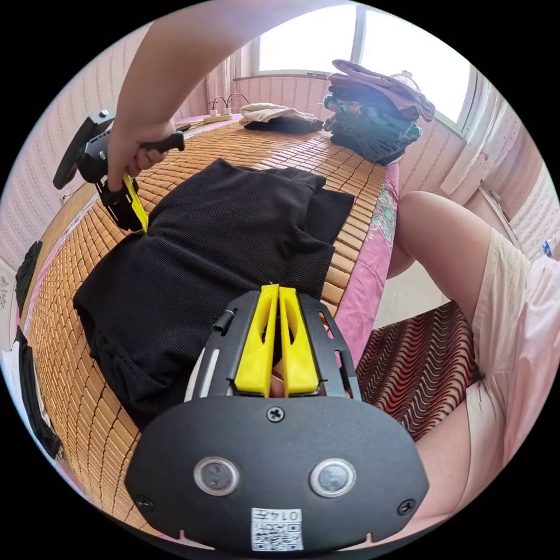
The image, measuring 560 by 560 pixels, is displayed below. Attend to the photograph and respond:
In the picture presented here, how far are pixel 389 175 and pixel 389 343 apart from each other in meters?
0.557

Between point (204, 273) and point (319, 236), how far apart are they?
17.3 cm

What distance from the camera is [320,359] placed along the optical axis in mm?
71

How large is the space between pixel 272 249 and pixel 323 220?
0.348ft

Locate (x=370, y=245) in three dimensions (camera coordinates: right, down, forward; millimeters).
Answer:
(155, -70, 258)

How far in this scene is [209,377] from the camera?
61 millimetres

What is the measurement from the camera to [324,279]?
19.8 cm

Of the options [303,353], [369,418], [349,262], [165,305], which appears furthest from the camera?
[349,262]

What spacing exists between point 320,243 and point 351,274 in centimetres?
6.4

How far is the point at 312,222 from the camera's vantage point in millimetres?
250

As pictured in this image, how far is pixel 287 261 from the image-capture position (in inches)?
8.53

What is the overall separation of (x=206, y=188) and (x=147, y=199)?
212 millimetres

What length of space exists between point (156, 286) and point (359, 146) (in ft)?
2.333

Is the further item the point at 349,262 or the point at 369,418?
the point at 349,262

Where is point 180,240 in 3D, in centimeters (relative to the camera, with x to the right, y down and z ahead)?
(-15.0, -6.7, 21.2)

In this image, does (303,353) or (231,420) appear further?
(303,353)

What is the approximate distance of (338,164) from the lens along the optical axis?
15.28 inches

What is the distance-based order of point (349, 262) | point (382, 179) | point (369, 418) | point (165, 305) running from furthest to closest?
1. point (382, 179)
2. point (349, 262)
3. point (165, 305)
4. point (369, 418)

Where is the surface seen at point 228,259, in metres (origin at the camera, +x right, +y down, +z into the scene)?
(-0.070, -0.035, 0.207)

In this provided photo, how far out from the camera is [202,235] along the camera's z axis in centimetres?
21.7

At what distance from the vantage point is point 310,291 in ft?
0.630

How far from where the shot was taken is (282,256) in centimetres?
21.8

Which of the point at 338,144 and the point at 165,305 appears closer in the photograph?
the point at 165,305
